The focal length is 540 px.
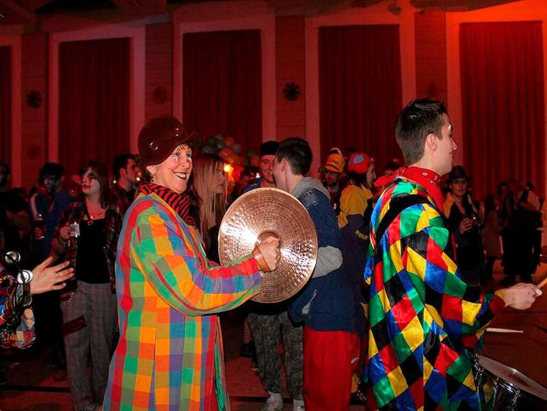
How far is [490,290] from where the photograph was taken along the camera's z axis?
801 centimetres

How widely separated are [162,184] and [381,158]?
10.7 metres

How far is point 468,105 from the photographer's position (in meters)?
12.3

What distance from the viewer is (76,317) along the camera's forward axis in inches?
139

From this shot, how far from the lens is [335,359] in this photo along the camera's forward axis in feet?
8.93

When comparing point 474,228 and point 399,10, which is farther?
point 399,10

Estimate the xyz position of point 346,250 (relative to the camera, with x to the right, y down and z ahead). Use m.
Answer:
(0.52, 0.32, 3.86)

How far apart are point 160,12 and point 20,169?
521 centimetres

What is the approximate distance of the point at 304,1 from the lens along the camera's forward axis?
11.7 m

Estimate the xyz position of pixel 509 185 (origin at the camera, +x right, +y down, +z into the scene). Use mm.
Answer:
(4073, -346, 9273)

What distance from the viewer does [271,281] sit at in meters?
2.11

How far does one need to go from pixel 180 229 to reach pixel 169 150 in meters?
0.29

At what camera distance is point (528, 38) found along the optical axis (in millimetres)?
12125

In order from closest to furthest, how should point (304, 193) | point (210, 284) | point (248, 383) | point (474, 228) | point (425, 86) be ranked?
point (210, 284)
point (304, 193)
point (248, 383)
point (474, 228)
point (425, 86)

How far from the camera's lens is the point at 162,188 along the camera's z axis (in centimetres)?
191

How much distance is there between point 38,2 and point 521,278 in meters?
11.2

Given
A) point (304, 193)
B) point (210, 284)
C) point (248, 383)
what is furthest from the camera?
point (248, 383)

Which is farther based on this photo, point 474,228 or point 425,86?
point 425,86

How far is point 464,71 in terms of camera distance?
40.3 ft

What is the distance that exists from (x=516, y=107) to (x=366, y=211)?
8944 mm

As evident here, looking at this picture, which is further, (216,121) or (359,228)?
(216,121)

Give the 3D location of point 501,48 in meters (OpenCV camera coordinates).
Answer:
(5.17, -3.56, 12.18)

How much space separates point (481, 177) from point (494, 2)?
3948mm
